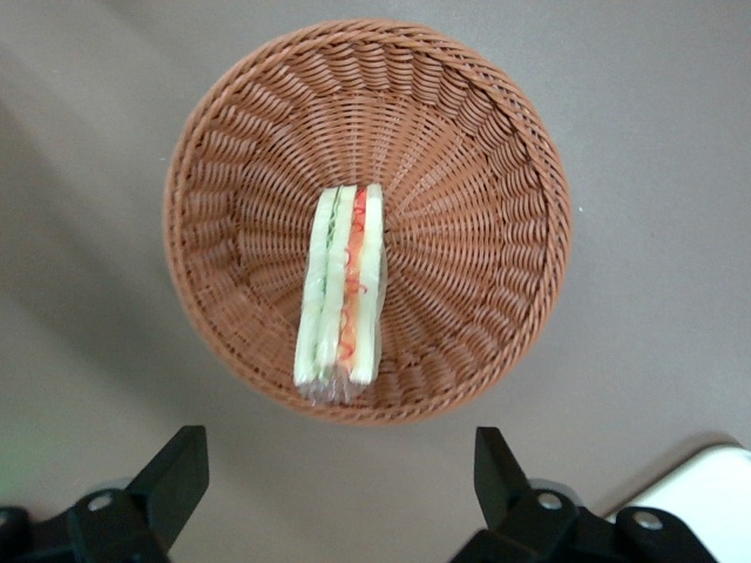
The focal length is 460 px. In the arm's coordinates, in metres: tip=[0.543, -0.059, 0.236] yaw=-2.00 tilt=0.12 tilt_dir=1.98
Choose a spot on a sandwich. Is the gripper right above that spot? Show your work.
Sandwich: at (342, 294)
Going straight down, the gripper lands at: (375, 316)
Error right in the picture ~ -0.022 m
Error up in the picture ~ 0.013 m
Picture right, in the arm's axes = (cos(yaw), sin(yaw)) = (cos(-2.00), sin(-2.00)) = (-0.416, -0.909)
Picture up, in the arm's axes = (-sin(yaw), cos(yaw)) = (0.909, -0.416)
Move = error right * picture right + error up * picture up = -0.022 * (-0.416, -0.909) + 0.013 * (0.909, -0.416) = (0.021, 0.015) m
Target = tip + move = (0.543, -0.059) + (0.021, 0.015) = (0.564, -0.044) m
Distance to move = sqrt(0.021**2 + 0.015**2) = 0.026 m
Lined up (within 0.02 m)? 0.026 >= 0.02, so no
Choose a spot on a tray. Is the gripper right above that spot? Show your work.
Tray: at (711, 493)
Going straight down, the gripper lands at: (375, 316)
Error right in the picture ~ 0.303 m
Error up in the picture ~ -0.205 m
Picture right, in the arm's axes = (cos(yaw), sin(yaw)) = (cos(-2.00), sin(-2.00)) = (-0.416, -0.909)
Picture up, in the arm's axes = (-sin(yaw), cos(yaw)) = (0.909, -0.416)
Move = error right * picture right + error up * picture up = 0.303 * (-0.416, -0.909) + (-0.205) * (0.909, -0.416) = (-0.312, -0.190) m
Target = tip + move = (0.543, -0.059) + (-0.312, -0.190) = (0.231, -0.249) m
Distance to move = sqrt((-0.312)**2 + (-0.190)**2) = 0.365 m
Lined up (within 0.02 m)? 0.365 >= 0.02, so no
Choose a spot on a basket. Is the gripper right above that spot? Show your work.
Basket: at (494, 177)
Going straight down, the gripper lands at: (375, 316)
Error right in the picture ~ 0.086 m
Error up in the picture ~ 0.084 m
Picture right, in the arm's axes = (cos(yaw), sin(yaw)) = (cos(-2.00), sin(-2.00)) = (-0.416, -0.909)
Picture up, in the arm's axes = (-sin(yaw), cos(yaw)) = (0.909, -0.416)
Move = error right * picture right + error up * picture up = 0.086 * (-0.416, -0.909) + 0.084 * (0.909, -0.416) = (0.041, -0.113) m
Target = tip + move = (0.543, -0.059) + (0.041, -0.113) = (0.584, -0.172) m
Distance to move = sqrt(0.041**2 + (-0.113)**2) = 0.120 m
Lined up (within 0.02 m)? 0.120 >= 0.02, so no
